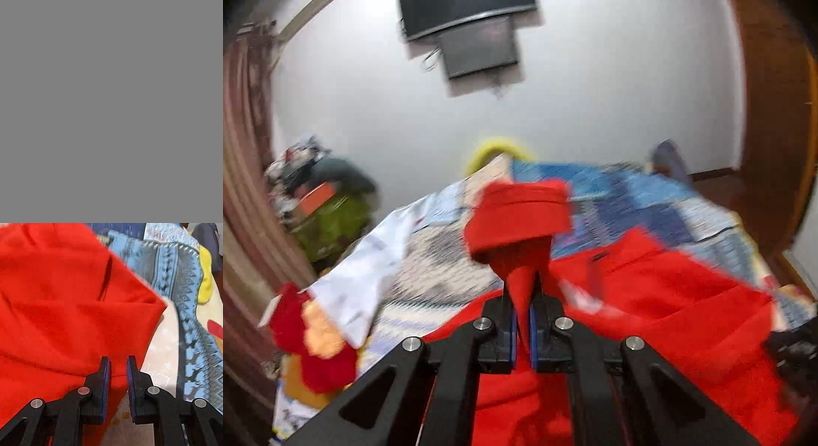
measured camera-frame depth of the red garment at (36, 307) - 5.1 inches
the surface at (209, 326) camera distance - 9.7 inches
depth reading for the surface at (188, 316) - 6.6 inches
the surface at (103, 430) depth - 4.0 inches
